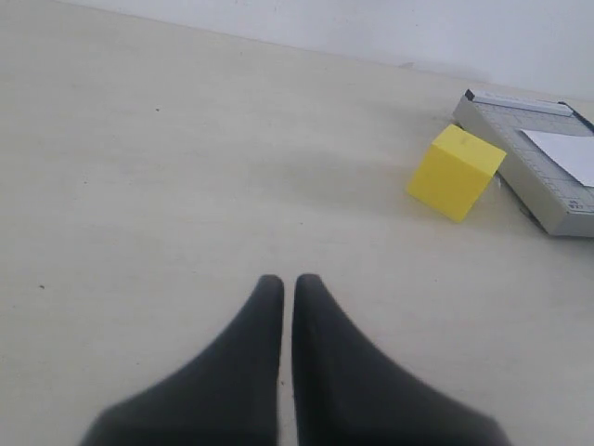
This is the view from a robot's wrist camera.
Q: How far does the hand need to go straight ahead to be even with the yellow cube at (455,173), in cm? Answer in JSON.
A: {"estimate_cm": 29.7}
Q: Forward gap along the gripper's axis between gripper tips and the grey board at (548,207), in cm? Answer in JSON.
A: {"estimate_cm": 32.6}
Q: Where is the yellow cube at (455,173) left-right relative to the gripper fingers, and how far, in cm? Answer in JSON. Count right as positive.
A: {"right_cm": 14.3}
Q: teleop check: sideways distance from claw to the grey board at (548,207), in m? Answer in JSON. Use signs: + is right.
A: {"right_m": 0.249}
